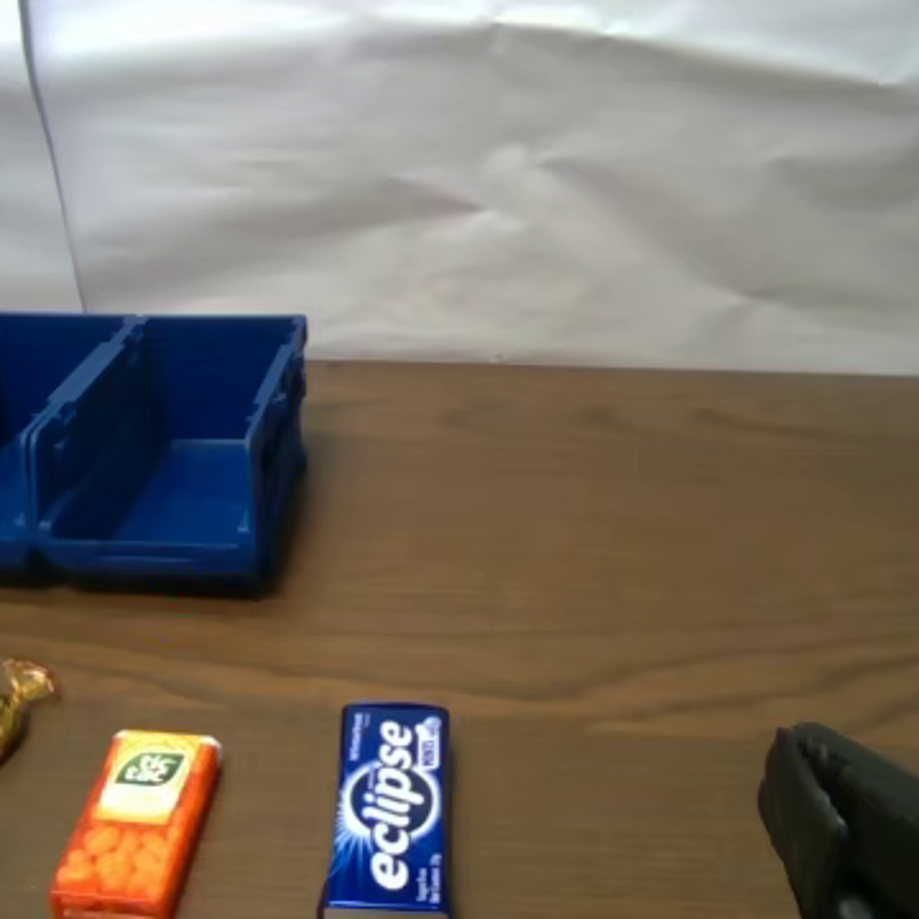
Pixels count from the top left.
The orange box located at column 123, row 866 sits 19.6 cm from the gripper's fingertips.
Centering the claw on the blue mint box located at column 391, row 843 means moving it 0.1 cm right and 14.5 cm down.
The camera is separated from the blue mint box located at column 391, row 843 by 25.1 cm.
